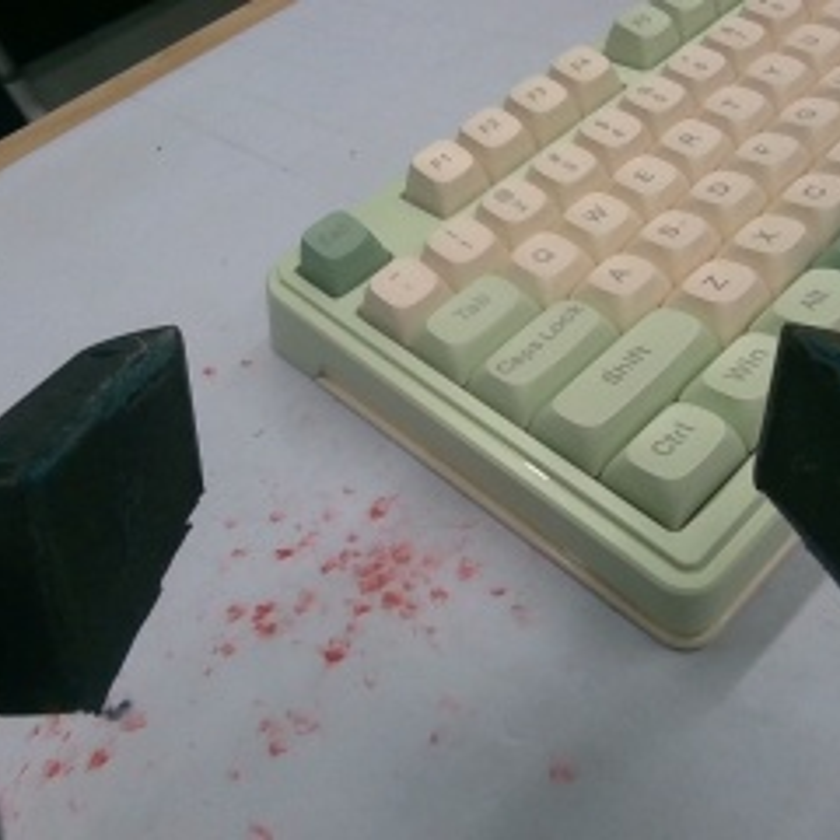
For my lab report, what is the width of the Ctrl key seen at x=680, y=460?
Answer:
2.3 cm
